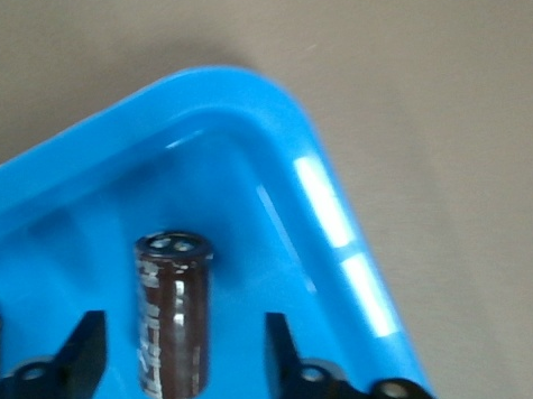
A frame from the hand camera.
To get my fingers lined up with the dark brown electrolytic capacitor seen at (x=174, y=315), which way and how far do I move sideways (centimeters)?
left: 0.3 cm
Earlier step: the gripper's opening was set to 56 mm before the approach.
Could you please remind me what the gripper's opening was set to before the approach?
56 mm
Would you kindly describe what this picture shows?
The picture shows a blue plastic tray on a plain beige-grey surface, with a dark brown cylinder bearing pale markings inside it and black gripper fingers at the bottom edge.
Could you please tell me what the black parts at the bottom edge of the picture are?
Gripper fingers
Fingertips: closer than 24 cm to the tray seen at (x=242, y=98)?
yes
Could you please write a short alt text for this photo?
A dark brown cylindrical component stands in a blue plastic tray between two black gripper fingers.
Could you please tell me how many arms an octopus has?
Eight arms
